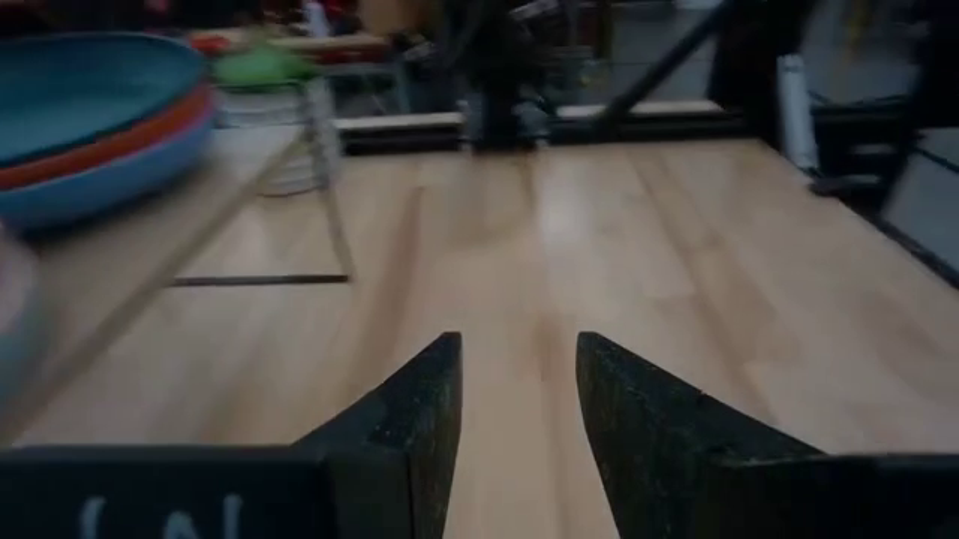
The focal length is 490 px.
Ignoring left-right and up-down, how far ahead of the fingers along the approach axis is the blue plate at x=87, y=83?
Approximately 26.0 cm

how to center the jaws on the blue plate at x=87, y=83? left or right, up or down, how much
28.5 cm left, 6.7 cm up

